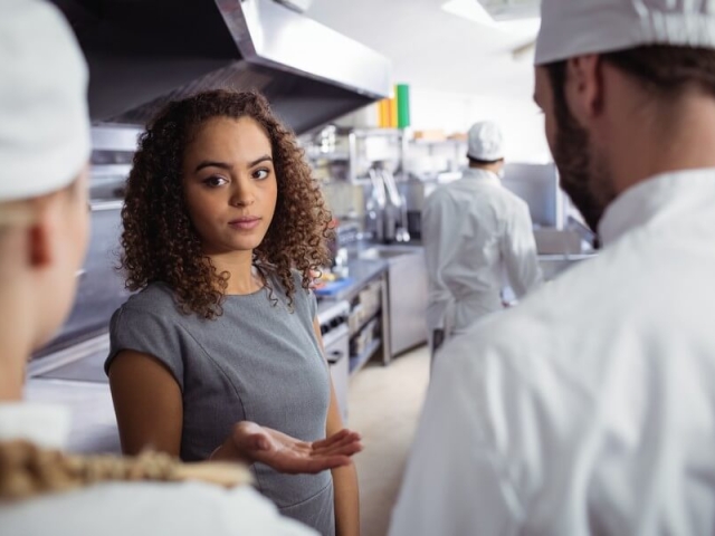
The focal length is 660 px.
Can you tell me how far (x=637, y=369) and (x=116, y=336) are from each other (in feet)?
2.82

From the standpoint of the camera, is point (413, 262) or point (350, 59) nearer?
point (350, 59)

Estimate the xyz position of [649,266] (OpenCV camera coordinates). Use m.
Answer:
(0.31, 0.00, 0.70)

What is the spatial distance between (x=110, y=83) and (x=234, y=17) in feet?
1.77

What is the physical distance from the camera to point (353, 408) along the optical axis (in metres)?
4.37

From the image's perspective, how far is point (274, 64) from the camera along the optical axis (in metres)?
2.14

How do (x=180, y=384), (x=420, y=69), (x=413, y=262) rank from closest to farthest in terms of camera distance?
(x=180, y=384)
(x=413, y=262)
(x=420, y=69)

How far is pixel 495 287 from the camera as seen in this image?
3.59 meters

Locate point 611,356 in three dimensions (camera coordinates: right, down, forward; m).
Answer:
(0.26, 0.09, 0.67)

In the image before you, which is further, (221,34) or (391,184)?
(391,184)

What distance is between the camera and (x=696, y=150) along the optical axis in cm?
74

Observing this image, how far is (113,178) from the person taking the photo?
8.52ft

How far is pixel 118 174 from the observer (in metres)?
2.58

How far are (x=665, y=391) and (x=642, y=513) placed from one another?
0.40ft

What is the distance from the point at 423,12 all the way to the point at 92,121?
3267 millimetres

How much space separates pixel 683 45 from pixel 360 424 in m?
3.60

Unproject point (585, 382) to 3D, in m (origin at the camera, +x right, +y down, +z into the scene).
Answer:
(0.23, 0.12, 0.67)

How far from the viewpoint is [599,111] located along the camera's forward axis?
81cm

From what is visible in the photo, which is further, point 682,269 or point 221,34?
point 221,34

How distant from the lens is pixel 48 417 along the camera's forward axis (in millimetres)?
474

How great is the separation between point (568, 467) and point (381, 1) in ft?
13.8

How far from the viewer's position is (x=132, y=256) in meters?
1.33

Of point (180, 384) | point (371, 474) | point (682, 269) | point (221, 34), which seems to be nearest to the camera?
point (682, 269)
